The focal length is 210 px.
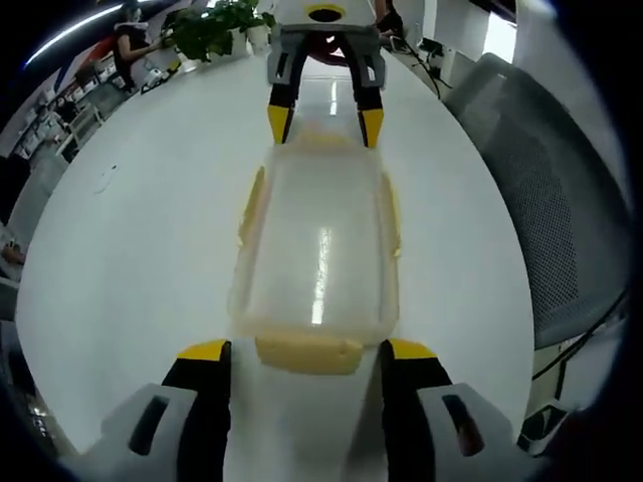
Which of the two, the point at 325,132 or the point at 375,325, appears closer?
the point at 375,325

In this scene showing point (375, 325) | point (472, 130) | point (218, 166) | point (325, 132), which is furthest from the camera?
point (472, 130)

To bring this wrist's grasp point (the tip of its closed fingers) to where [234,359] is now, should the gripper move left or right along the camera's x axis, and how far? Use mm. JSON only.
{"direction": "left", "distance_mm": 54}

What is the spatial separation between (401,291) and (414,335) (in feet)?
0.111

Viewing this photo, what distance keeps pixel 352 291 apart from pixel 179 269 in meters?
0.140

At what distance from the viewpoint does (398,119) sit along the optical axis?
0.804ft

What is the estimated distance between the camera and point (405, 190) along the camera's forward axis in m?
0.184

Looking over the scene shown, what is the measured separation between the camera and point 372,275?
0.147 meters

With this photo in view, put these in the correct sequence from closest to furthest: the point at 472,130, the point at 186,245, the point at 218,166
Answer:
1. the point at 186,245
2. the point at 218,166
3. the point at 472,130

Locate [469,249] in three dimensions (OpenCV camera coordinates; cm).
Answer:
(13.6, 0.6, 15.6)

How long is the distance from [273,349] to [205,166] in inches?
8.01

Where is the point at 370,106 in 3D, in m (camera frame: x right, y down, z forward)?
(0.048, -0.126, 0.164)

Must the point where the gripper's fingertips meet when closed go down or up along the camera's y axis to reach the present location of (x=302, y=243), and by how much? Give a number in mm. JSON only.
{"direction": "up", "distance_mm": 50}

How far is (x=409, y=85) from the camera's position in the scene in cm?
32.3

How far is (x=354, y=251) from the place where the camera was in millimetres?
156

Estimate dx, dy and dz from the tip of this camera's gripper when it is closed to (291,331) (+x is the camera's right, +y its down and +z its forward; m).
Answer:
(-0.015, 0.007, 0.006)

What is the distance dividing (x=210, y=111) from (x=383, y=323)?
1.263 feet

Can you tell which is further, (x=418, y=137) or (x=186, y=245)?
(x=418, y=137)

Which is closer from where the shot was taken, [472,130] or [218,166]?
[218,166]

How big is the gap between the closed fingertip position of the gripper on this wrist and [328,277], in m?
0.036

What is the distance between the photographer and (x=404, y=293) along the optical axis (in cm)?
14.1

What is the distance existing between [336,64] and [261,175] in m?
0.152

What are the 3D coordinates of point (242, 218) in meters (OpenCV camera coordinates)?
(-0.063, -0.021, 0.171)

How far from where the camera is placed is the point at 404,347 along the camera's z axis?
93mm

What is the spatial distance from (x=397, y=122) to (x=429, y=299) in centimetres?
23.3

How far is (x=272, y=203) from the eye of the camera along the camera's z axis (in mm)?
177

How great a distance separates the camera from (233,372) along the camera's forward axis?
0.116 m
